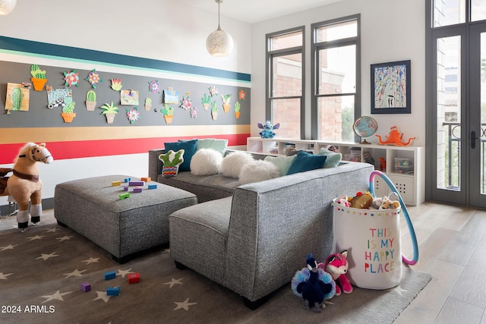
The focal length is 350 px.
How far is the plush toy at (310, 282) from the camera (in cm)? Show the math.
Endpoints: (295, 273), (325, 307)
True size: about 24.7 cm
Apparent size = sqrt((325 - 295)^2 + (307 - 273)^2) = 45 px
Distance = focal length * true size / apparent size = 350 * 24.7 / 45 = 192.1 cm
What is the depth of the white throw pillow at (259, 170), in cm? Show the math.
Endpoints: (238, 177), (279, 171)
True size: about 37.0 cm
Apparent size = sqrt((279 - 238)^2 + (177 - 171)^2) = 41 px
Distance = focal length * true size / apparent size = 350 * 37.0 / 41 = 315.9 cm
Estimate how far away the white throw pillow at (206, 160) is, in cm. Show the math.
Endpoints: (190, 161), (222, 160)
True size: about 34.6 cm
Apparent size = sqrt((222 - 190)^2 + (161 - 160)^2) = 32 px
Distance = focal length * true size / apparent size = 350 * 34.6 / 32 = 378.4 cm
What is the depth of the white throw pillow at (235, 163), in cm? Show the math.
Endpoints: (246, 151), (223, 175)
True size: about 33.6 cm
Apparent size = sqrt((246 - 223)^2 + (175 - 151)^2) = 33 px
Distance = focal length * true size / apparent size = 350 * 33.6 / 33 = 356.4 cm
